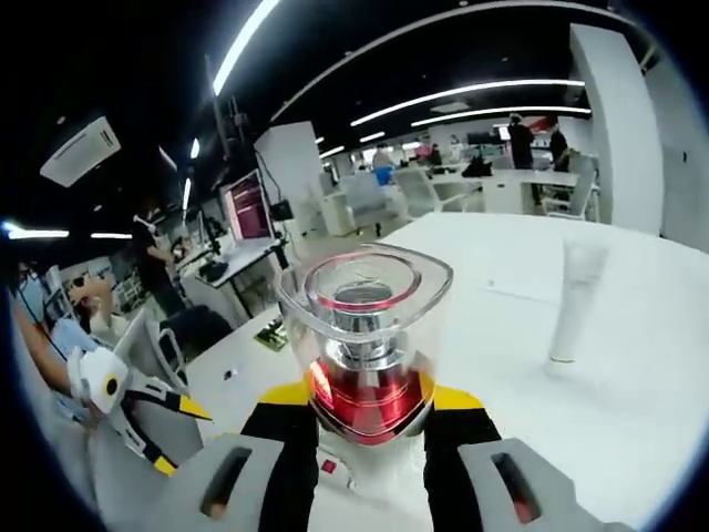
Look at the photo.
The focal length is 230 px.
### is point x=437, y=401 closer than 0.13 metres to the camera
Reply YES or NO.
YES.

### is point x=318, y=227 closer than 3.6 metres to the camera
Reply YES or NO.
NO.

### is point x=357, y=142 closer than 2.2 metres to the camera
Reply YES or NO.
NO.

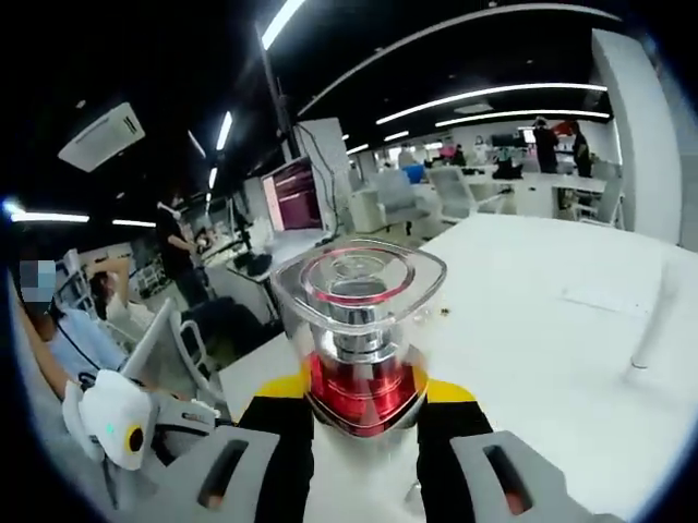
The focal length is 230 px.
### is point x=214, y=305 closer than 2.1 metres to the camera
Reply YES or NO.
YES.

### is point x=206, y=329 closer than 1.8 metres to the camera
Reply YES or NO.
YES.

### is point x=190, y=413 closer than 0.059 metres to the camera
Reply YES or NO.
NO.

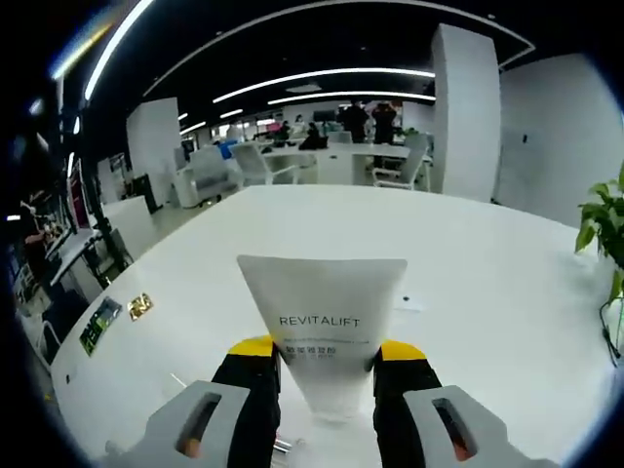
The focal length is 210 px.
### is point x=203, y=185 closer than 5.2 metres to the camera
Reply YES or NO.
YES.

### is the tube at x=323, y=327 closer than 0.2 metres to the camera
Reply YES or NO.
YES.

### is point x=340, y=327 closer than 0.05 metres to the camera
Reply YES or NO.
NO.

